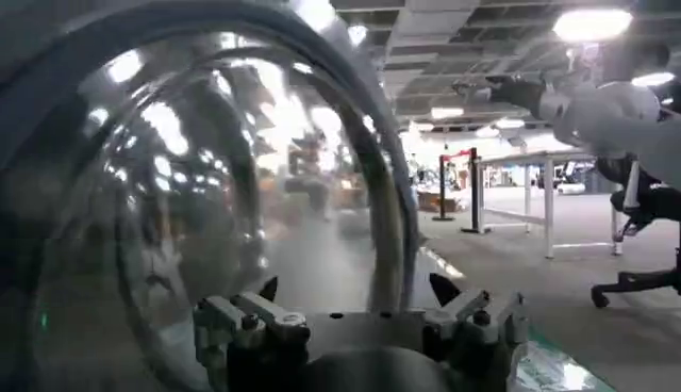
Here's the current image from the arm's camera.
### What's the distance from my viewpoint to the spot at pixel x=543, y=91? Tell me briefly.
The camera sees the spot at pixel x=543, y=91 at a depth of 62.5 cm.

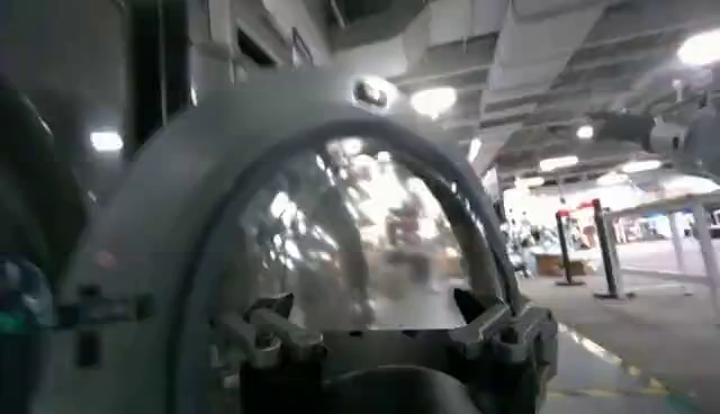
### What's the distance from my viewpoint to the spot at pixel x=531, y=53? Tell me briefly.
The camera sees the spot at pixel x=531, y=53 at a depth of 559.9 cm.

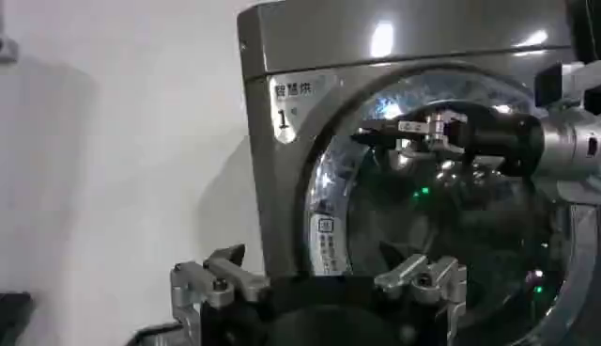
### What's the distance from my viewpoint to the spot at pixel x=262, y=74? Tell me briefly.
The camera sees the spot at pixel x=262, y=74 at a depth of 55.7 cm.

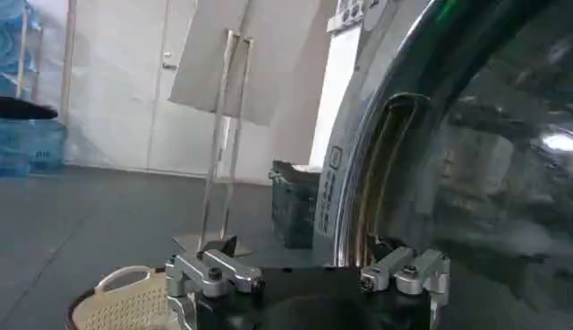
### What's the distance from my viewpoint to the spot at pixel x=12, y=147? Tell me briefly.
The camera sees the spot at pixel x=12, y=147 at a depth of 261.4 cm.

